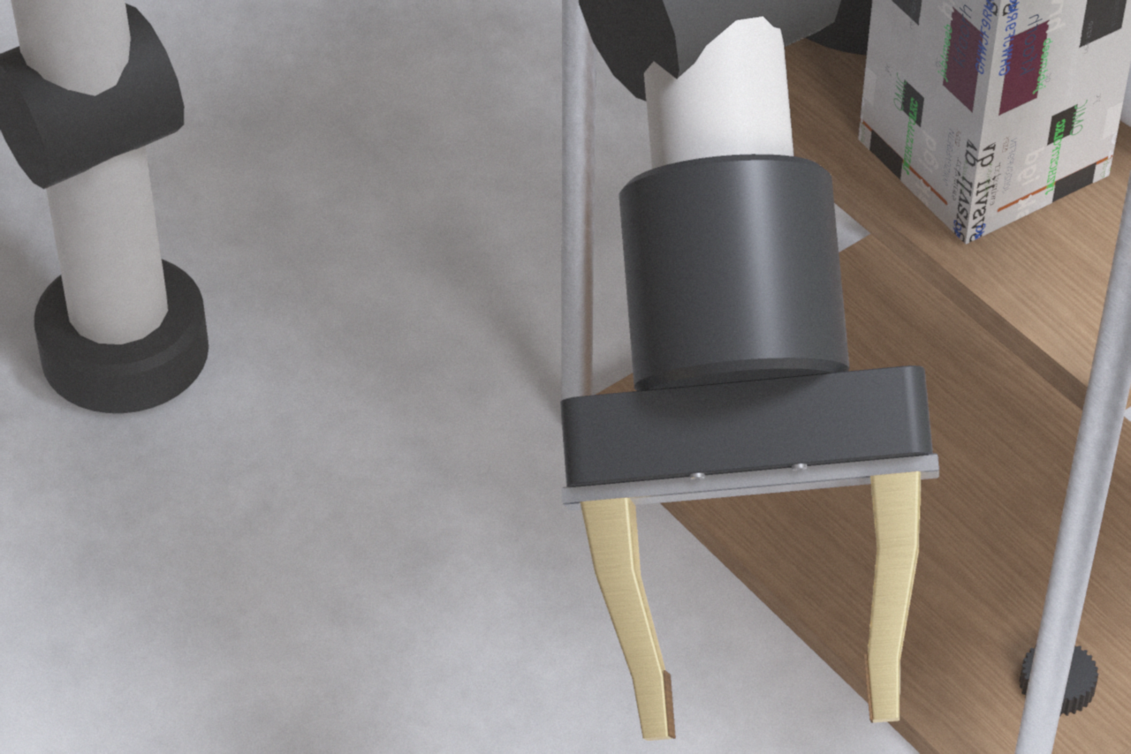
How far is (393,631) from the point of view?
4.486 feet

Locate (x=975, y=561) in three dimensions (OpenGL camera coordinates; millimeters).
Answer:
(190, -86, -1379)

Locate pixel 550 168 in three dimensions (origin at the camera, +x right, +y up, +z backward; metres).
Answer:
(-0.008, 0.110, -1.573)

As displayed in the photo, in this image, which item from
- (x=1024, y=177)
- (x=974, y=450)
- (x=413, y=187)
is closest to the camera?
(x=1024, y=177)

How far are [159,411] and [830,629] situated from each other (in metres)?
0.35

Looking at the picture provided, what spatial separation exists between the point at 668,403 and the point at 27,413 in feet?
1.81

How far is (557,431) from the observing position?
1449 millimetres

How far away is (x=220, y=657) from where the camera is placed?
135.7 centimetres

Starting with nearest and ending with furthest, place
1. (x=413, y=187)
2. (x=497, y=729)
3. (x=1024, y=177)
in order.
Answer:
(x=1024, y=177) < (x=497, y=729) < (x=413, y=187)

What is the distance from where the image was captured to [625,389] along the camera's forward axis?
1.45 meters

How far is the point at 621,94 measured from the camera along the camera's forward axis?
1612 mm

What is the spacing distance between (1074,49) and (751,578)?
1.234ft

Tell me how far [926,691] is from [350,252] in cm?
39.5

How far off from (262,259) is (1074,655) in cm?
46.9

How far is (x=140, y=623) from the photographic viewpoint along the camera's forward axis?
1370mm

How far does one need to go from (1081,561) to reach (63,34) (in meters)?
0.50

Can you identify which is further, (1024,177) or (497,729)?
(497,729)

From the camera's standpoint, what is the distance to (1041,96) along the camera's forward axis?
109.1 centimetres

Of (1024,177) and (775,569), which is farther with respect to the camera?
(775,569)

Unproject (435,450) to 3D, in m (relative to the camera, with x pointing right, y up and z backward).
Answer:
(-0.063, -0.036, -1.441)

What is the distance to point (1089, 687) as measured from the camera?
131.6cm

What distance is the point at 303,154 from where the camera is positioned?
1580 mm

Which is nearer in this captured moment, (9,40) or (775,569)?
(775,569)
